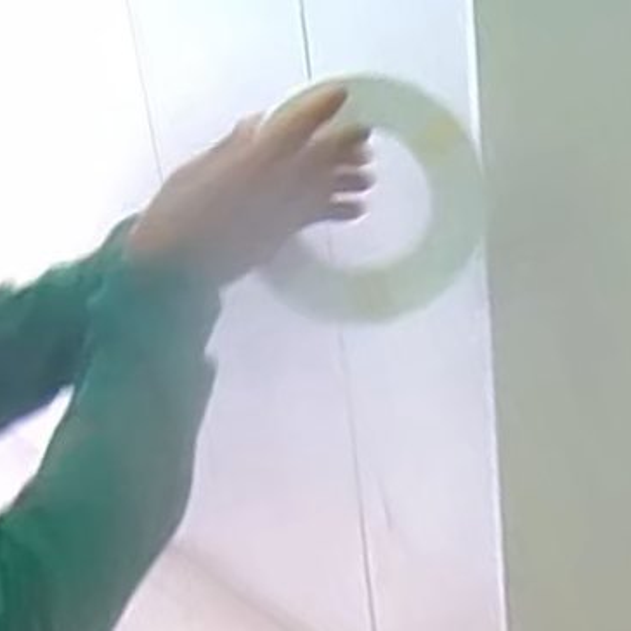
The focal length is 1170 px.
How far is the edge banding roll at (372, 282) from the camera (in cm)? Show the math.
Edge pixels: (371, 72), (371, 323)
True span ≈ 17.5 cm
Span in pixels = 323 - 72 = 251 px
Distance from the camera = focal length * true span / span in pixels = 1170 * 17.5 / 251 = 81.6 cm
